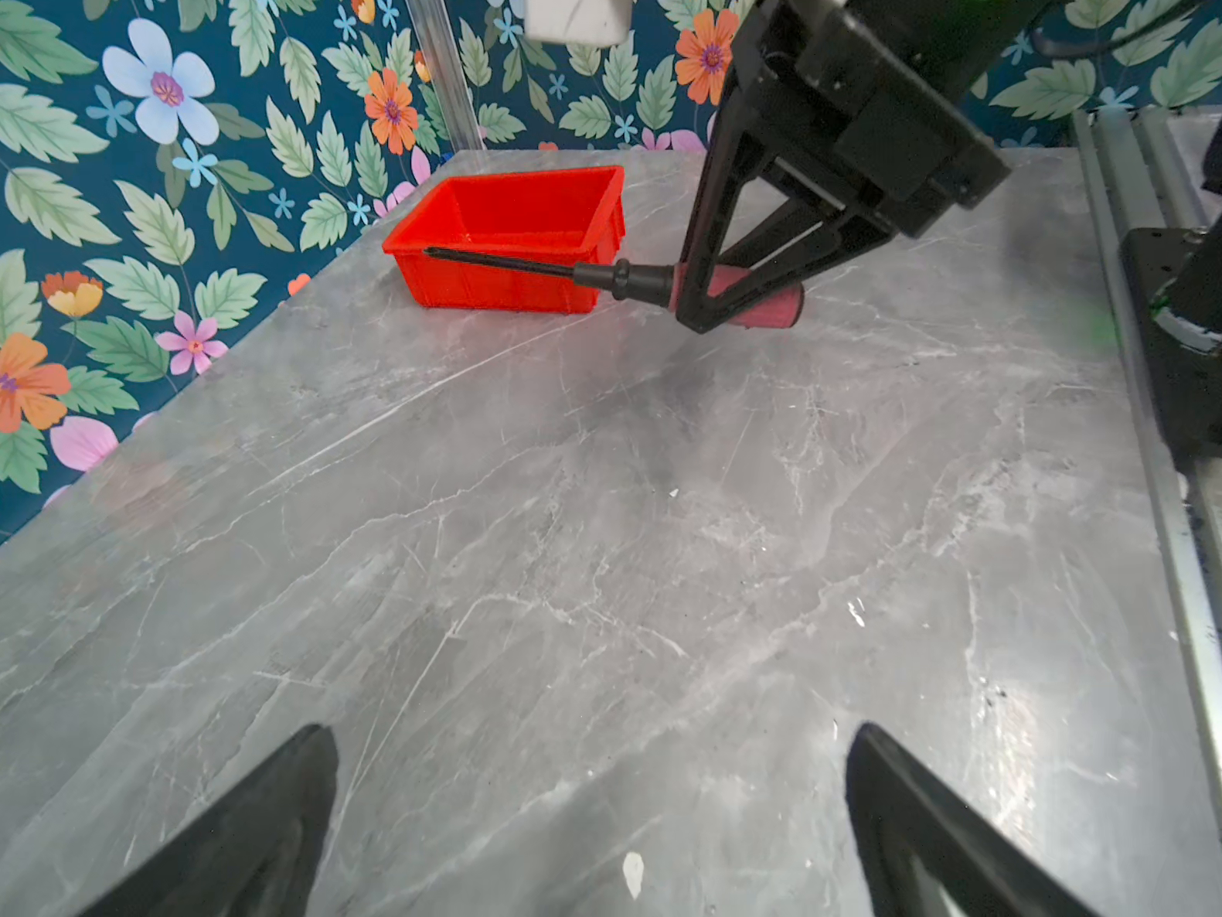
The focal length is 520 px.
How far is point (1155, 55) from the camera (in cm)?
47.6
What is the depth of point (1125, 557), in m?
0.253
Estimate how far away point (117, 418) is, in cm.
48.0
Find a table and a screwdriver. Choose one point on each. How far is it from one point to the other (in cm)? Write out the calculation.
Table: at (605, 551), depth ≈ 30.5 cm
Screwdriver: at (621, 281), depth ≈ 23.0 cm
Offset in the image plane ≈ 12.6 cm
Depth offset = 30.5 - 23.0 = 7.5 cm
Distance = √(offset in the image plane² + depth offset²) = √(12.6² + 7.5²) = 14.7 cm
